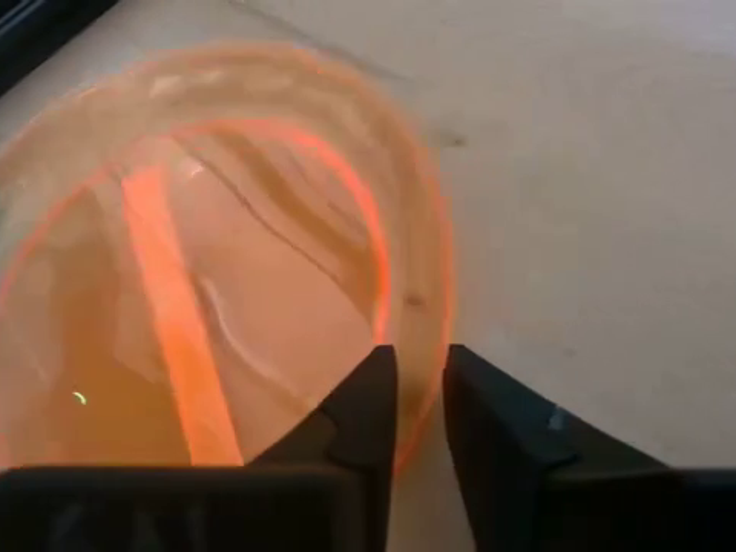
3D distance between the spot at (581, 100) and the spot at (210, 71)	0.114 meters
distance from camera to the spot at (581, 100)	0.115 meters
the spot at (319, 365) depth (from camera)	0.110 meters
